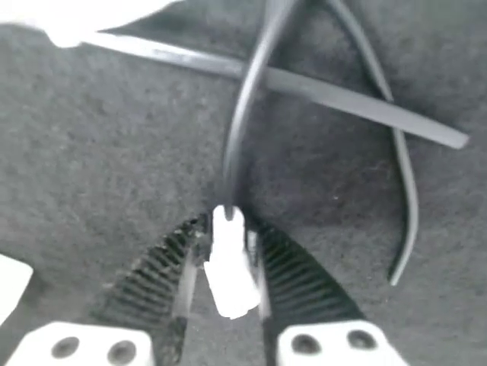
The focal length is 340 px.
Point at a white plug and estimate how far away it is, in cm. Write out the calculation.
Location: (228, 266)
Opposite edges: (204, 267), (248, 257)
Apparent span = sqrt((248 - 204)**2 + (267 - 257)**2) = 45 px
True span ~ 1.6 cm
Distance = focal length * true span / apparent span = 340 * 1.6 / 45 = 12.1 cm
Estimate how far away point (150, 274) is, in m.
0.10
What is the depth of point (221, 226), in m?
0.11
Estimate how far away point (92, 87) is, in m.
0.09
